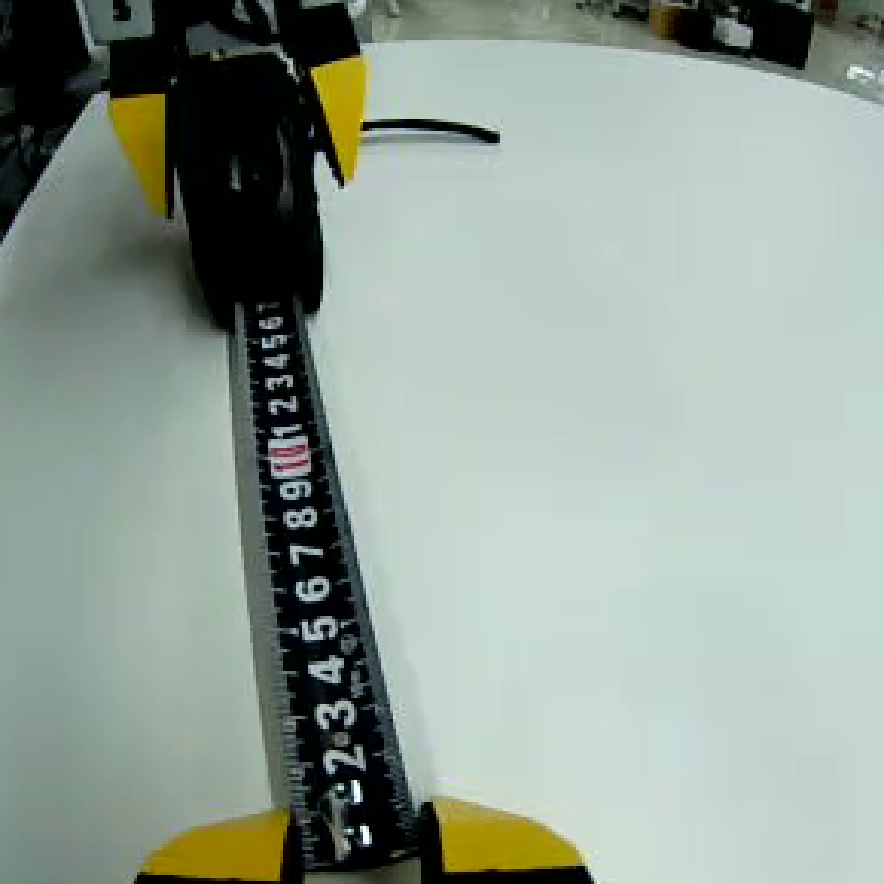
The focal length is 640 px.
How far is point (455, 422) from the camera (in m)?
0.191
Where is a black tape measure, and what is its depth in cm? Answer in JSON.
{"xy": [327, 699], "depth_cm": 12.7}
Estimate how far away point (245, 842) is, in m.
0.092
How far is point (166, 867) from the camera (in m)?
0.083
